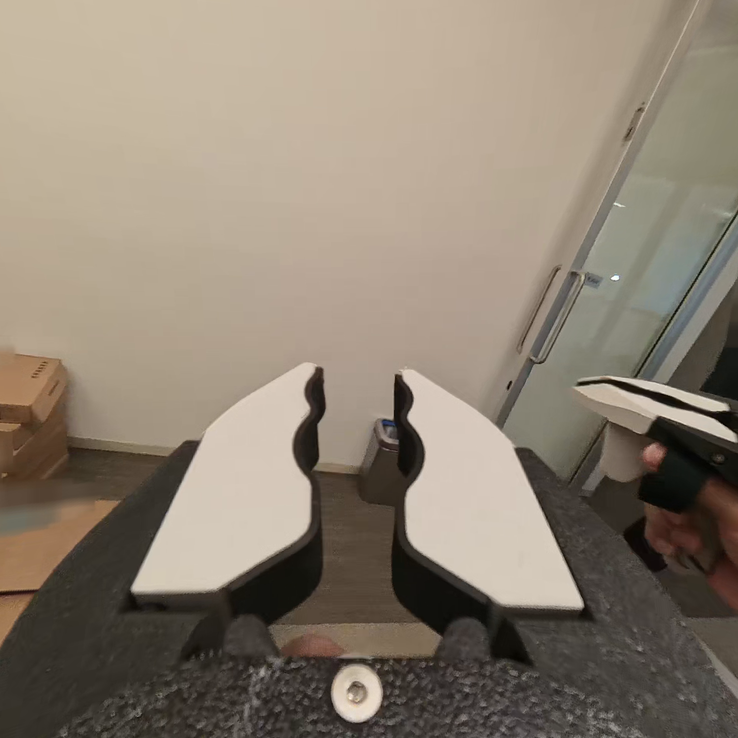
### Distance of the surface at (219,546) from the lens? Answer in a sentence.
The camera is separated from the surface at (219,546) by 6.6 centimetres.

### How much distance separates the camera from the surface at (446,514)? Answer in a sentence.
The distance from the camera to the surface at (446,514) is 7.5 centimetres.

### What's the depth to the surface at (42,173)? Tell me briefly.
The surface at (42,173) is at a depth of 143.7 centimetres.

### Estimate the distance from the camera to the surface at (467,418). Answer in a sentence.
From the viewpoint of this photo, the surface at (467,418) is 10.2 centimetres away.

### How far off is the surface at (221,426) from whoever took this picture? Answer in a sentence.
As far as I can tell, the surface at (221,426) is 9.5 centimetres from the camera.

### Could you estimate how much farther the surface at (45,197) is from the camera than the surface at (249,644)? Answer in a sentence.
Along the depth axis, the surface at (45,197) lies beyond the surface at (249,644) by 141.3 centimetres.

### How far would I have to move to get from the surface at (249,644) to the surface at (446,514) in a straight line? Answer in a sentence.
The surface at (446,514) lies at a distance from the surface at (249,644) of about 3.9 centimetres.

